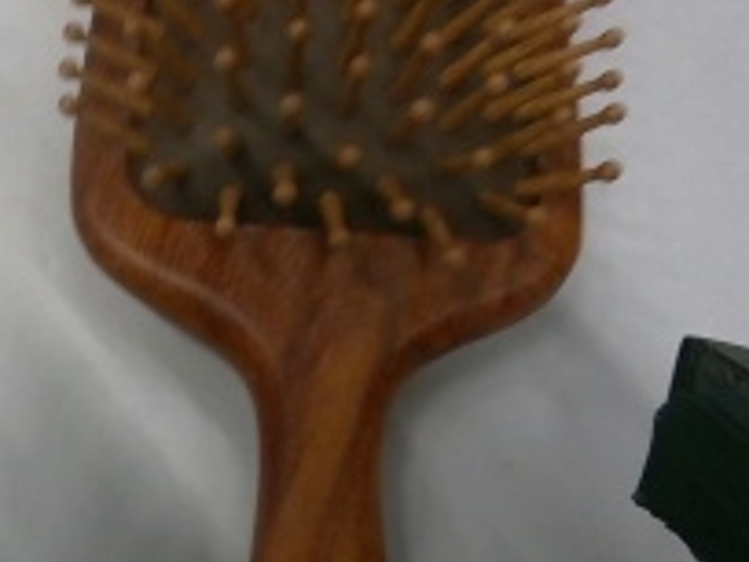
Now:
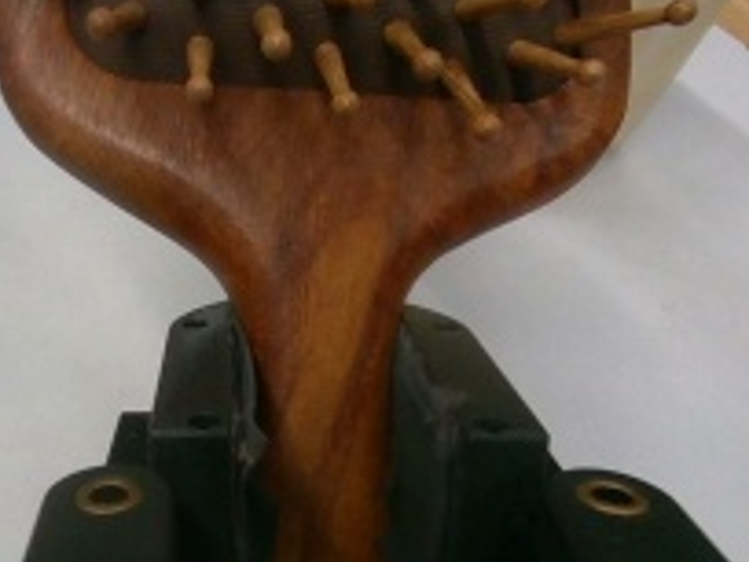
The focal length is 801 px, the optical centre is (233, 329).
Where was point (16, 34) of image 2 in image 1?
moved
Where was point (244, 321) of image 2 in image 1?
on the gripper
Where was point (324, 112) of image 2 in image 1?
moved
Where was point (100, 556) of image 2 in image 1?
on the gripper
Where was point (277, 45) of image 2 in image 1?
moved
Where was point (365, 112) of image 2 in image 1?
moved
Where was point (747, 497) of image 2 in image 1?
out of view
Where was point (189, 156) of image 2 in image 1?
moved
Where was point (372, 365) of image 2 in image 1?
on the gripper
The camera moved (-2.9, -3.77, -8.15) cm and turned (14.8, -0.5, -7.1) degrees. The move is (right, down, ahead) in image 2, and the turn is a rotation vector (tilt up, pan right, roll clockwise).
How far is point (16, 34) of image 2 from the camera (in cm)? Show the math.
Match in image 1: it moved, so can't triangulate
Estimated depth ≈ 8.4 cm
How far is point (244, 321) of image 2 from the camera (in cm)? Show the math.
Match in image 1: it moves with the camera, so can't triangulate
Estimated depth ≈ 8.5 cm
